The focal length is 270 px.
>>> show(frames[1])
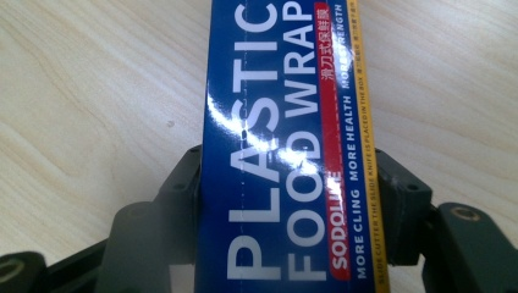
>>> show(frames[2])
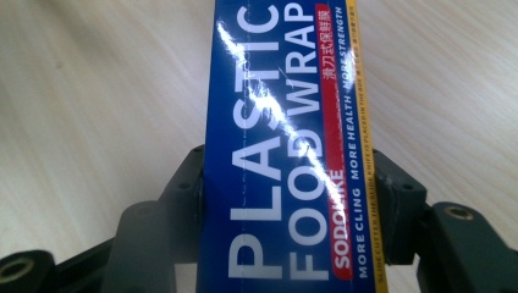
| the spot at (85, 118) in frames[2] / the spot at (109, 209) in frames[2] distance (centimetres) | 7.2 |
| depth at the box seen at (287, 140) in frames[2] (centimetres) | 6.9 |
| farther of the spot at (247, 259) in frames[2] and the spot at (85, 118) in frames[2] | spot at (85, 118) in frames[2] |
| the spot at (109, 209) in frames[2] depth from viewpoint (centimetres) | 17.5 |
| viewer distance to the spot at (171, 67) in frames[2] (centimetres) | 20.9 |
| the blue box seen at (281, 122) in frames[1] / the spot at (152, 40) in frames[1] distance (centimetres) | 10.5 |
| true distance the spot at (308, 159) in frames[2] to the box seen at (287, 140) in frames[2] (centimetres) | 0.7 |
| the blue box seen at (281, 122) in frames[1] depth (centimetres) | 8.0 |
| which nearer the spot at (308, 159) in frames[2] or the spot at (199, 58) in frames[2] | spot at (308, 159) in frames[2] |
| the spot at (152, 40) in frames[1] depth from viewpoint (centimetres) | 14.4 |
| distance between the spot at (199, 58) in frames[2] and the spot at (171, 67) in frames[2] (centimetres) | 2.3 |
